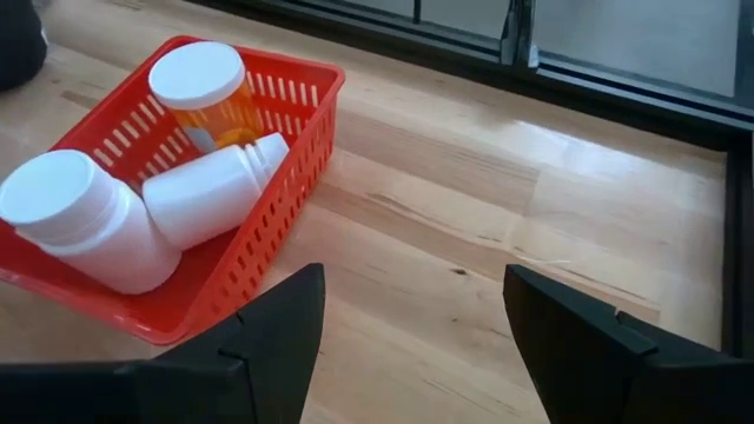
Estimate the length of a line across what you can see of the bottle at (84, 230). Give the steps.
True size ≈ 3.8 cm
Opposite edges: (63, 260), (121, 182)
Size in pixels = sqrt((121 - 63)^2 + (260 - 182)^2) = 97 px
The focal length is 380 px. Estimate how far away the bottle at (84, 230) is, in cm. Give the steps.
Depth = focal length * true size / size in pixels = 380 * 3.8 / 97 = 14.9 cm
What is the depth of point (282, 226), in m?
0.195
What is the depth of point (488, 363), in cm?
17.5
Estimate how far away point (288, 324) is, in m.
0.075
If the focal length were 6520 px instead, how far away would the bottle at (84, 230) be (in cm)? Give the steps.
Depth = focal length * true size / size in pixels = 6520 * 3.8 / 97 = 255.4 cm
